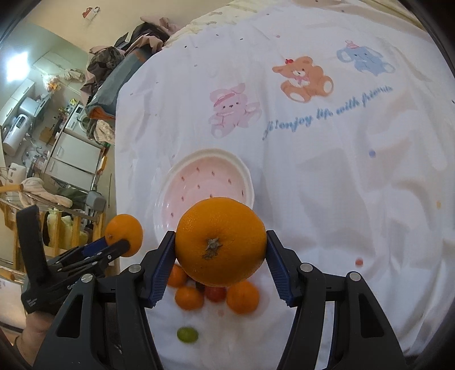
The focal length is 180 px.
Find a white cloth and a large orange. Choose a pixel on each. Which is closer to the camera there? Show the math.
White cloth: pixel (353, 170), depth: about 17.5 cm
Large orange: pixel (220, 236), depth: about 9.7 cm
Depths: 9.7 < 17.5
Closer to the camera: large orange
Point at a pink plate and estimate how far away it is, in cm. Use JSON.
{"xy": [206, 174], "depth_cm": 31.4}
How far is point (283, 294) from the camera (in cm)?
7.0
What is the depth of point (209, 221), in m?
0.102
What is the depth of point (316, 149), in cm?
21.5
